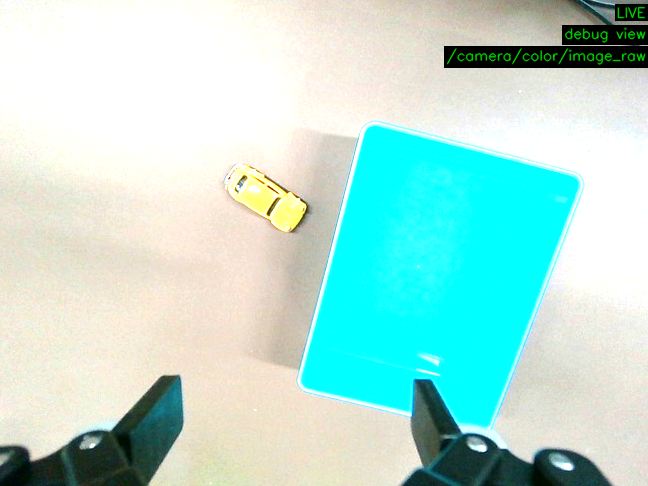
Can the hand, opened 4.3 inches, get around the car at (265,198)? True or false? True.
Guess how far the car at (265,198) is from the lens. 19.7 inches.
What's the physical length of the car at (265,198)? 4.4 inches.
